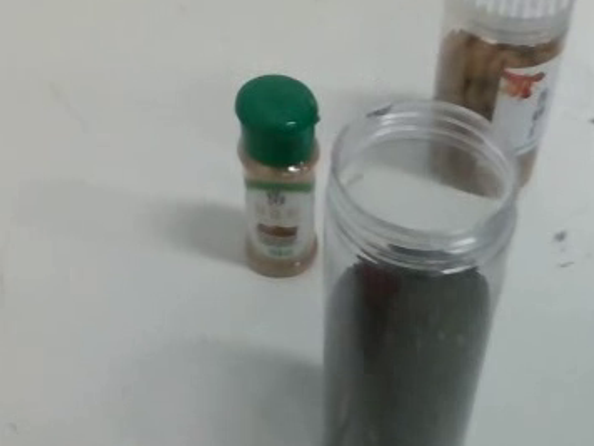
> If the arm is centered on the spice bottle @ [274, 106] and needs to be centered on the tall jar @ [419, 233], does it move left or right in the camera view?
right
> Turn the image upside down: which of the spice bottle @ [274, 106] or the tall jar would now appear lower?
the spice bottle
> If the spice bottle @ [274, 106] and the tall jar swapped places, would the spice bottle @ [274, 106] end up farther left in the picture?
no
